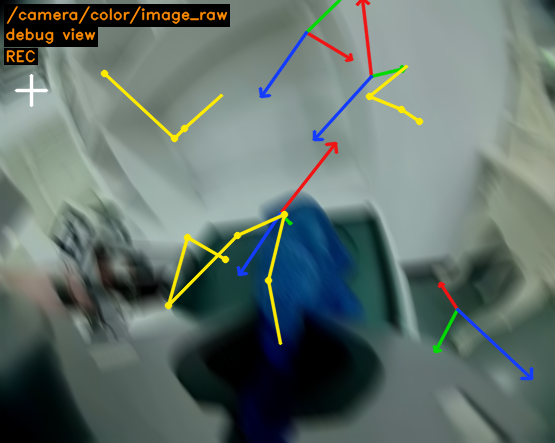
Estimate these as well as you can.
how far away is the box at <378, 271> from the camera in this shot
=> 11 cm
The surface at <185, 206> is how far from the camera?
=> 65 cm
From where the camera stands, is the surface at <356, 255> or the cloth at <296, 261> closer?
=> The cloth at <296, 261>
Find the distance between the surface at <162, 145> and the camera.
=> 56 cm
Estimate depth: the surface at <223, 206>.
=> 57 cm
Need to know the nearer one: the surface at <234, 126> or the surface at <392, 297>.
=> The surface at <392, 297>
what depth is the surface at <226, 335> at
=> 6 cm
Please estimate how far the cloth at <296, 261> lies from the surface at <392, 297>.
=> 8 cm
